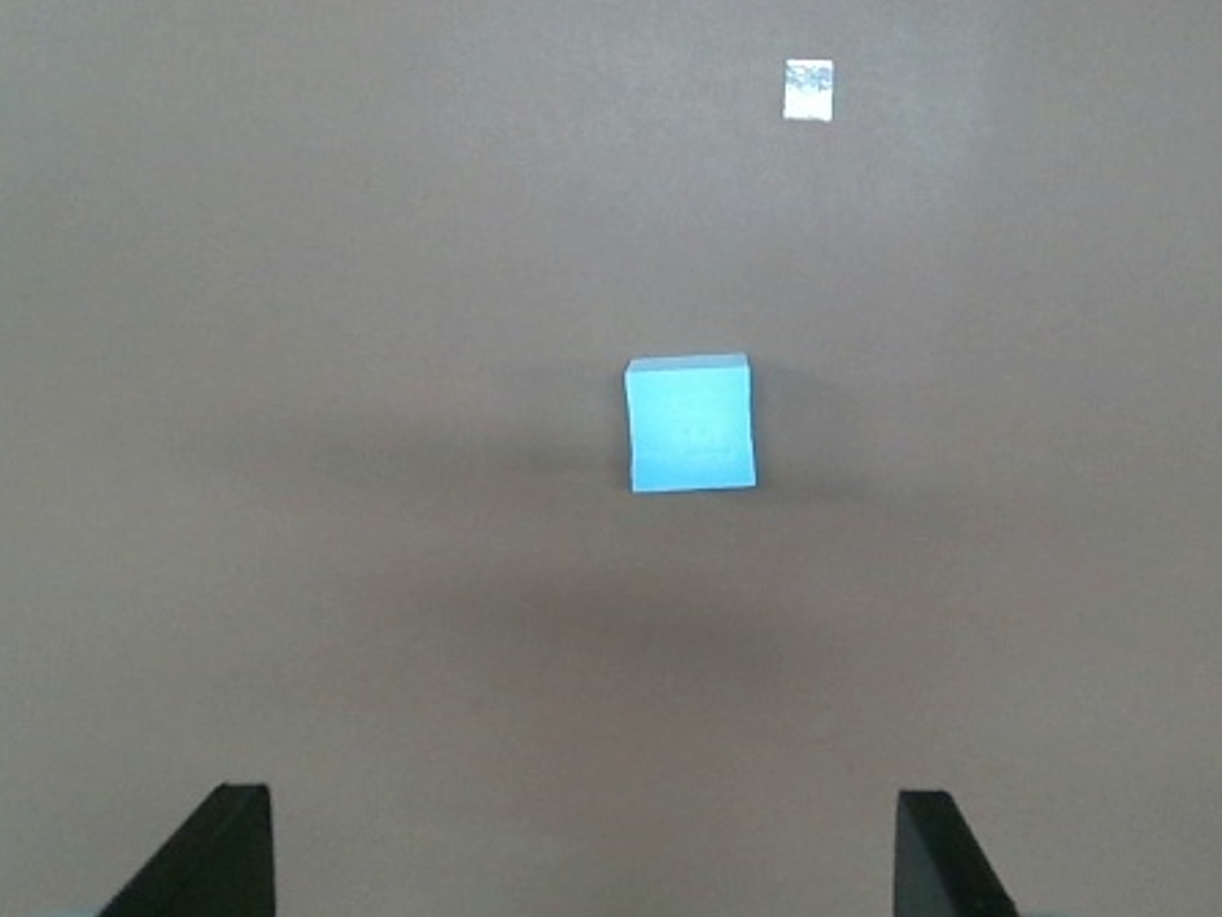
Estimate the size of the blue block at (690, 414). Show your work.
True size: about 6.7 cm
Edges: (687, 355), (694, 489)
Size in the image = sqrt((694 - 687)^2 + (489 - 355)^2) = 134 px
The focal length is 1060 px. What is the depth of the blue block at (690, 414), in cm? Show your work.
Distance = focal length * true size / size in the image = 1060 * 6.7 / 134 = 53.0 cm
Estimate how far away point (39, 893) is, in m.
0.64
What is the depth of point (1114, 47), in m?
0.53
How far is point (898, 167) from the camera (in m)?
0.55
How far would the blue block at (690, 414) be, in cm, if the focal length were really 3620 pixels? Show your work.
Distance = focal length * true size / size in the image = 3620 * 6.7 / 134 = 181.0 cm
